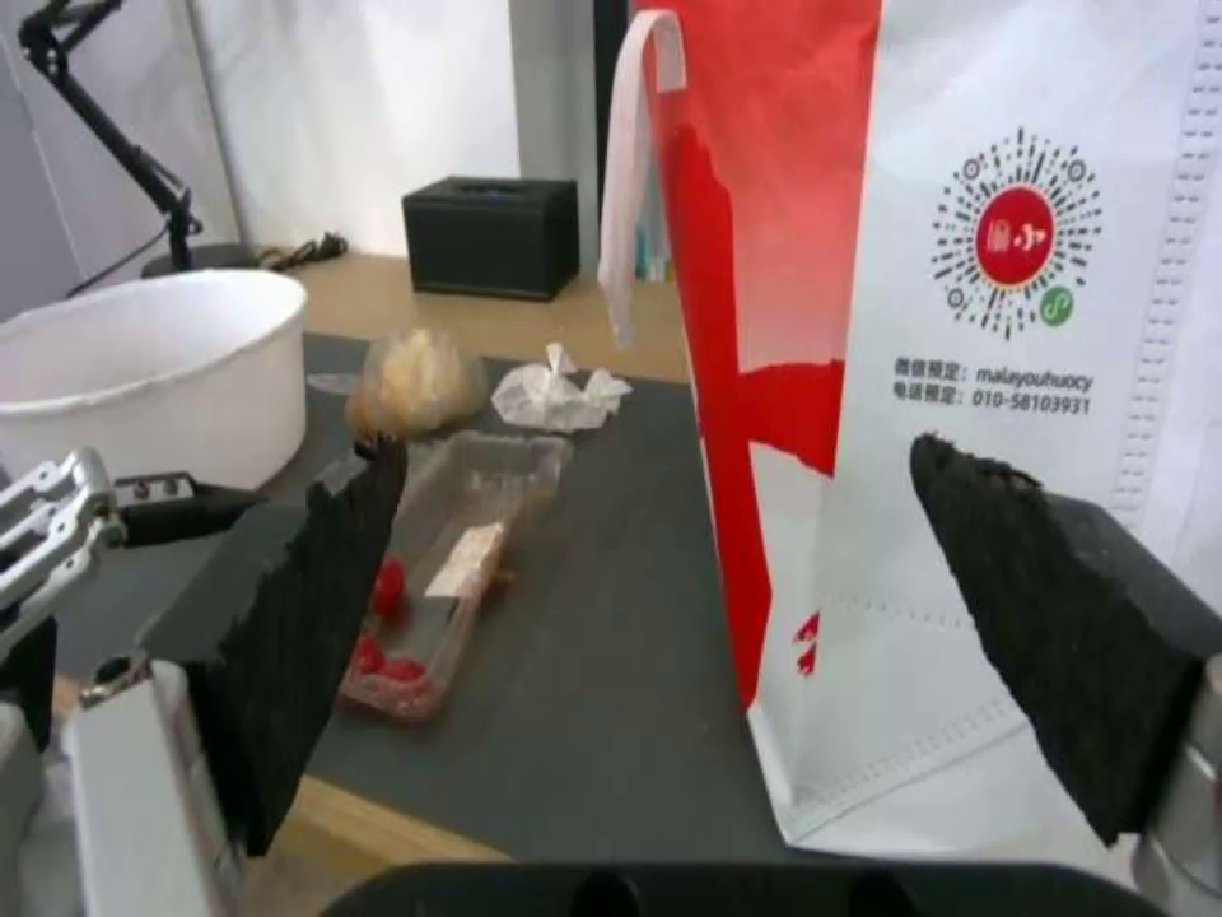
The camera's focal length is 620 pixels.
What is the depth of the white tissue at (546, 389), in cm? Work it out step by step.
Actual size ≈ 8.5 cm
Edge pixels: (510, 370), (604, 422)
Apparent size = √((604 − 510)² + (422 − 370)²) = 107 px
Depth = focal length × actual size ÷ apparent size = 620 × 8.5 ÷ 107 = 49.3 cm
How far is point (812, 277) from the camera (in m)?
0.207
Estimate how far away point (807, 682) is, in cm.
24.3
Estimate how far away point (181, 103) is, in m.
0.984
